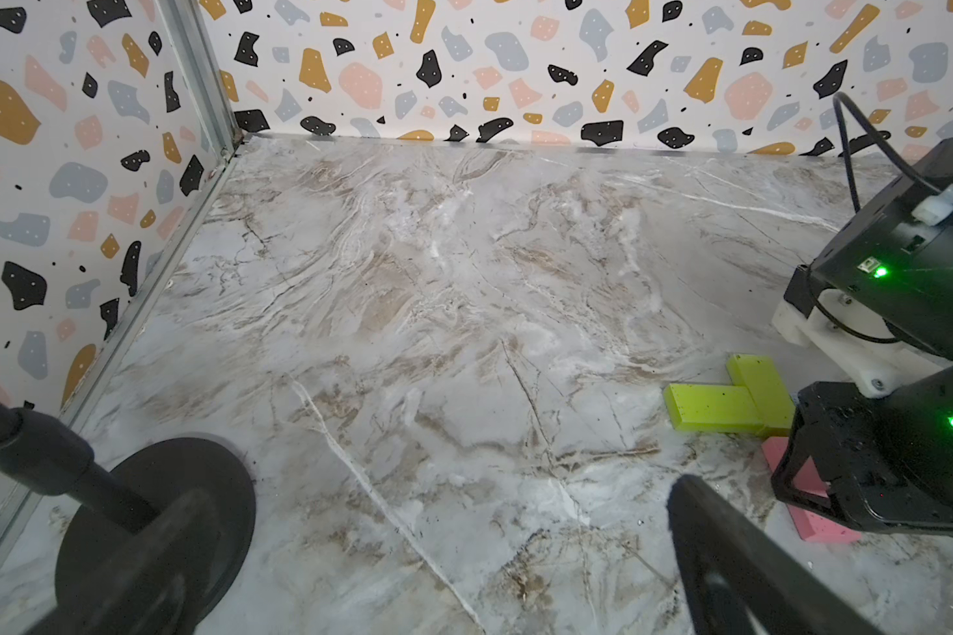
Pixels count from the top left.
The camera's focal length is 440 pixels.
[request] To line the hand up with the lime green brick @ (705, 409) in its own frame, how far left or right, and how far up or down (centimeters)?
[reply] 20.4 centimeters right / 14.7 centimeters down.
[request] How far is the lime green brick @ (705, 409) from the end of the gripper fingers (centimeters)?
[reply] ~30.9 centimeters.
